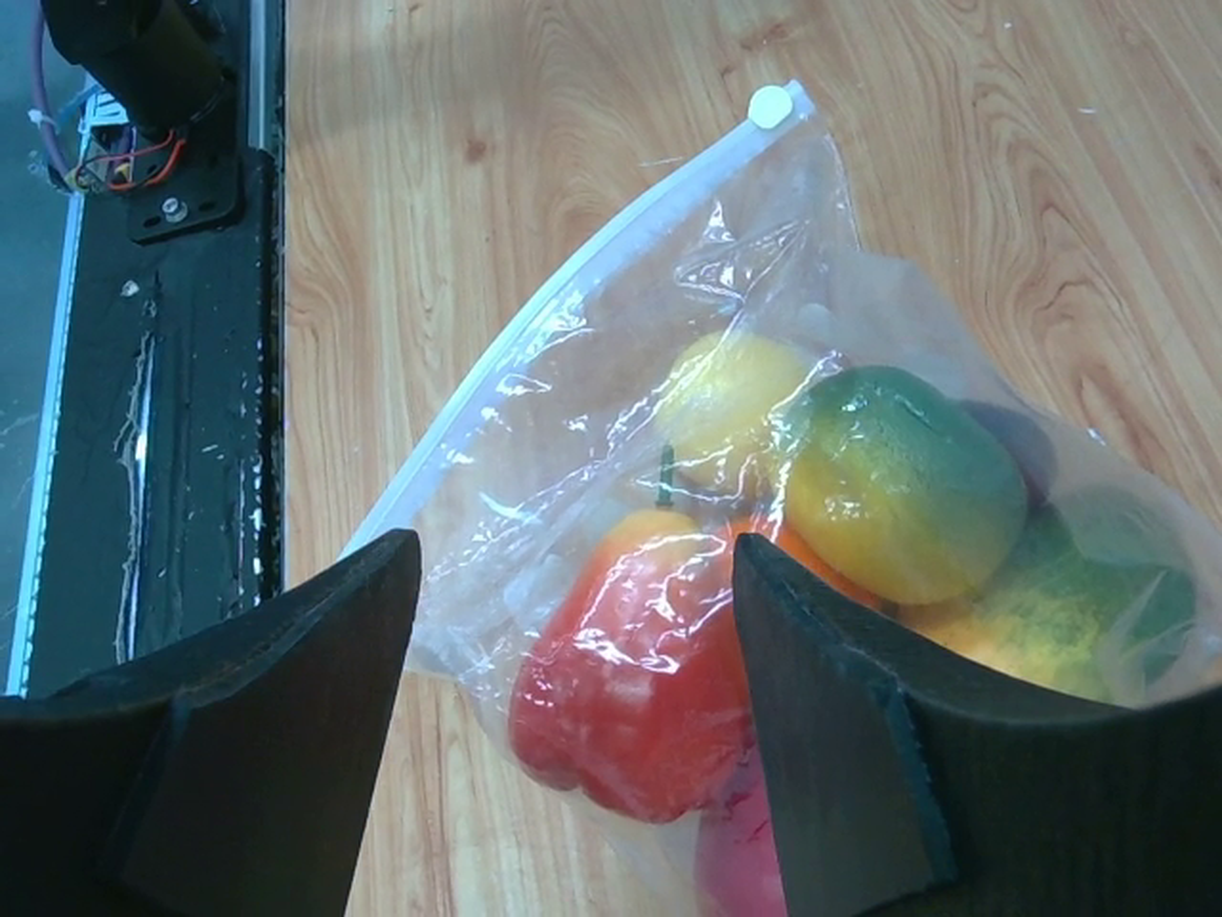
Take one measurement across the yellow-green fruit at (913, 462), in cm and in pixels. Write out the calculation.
Physical size ≈ 6.0 cm
Endpoints: (832, 566), (958, 405)
Apparent size = √((958 - 832)² + (566 - 405)²) = 204 px
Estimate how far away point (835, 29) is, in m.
0.391
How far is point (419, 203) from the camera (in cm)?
40.4
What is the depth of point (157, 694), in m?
0.069
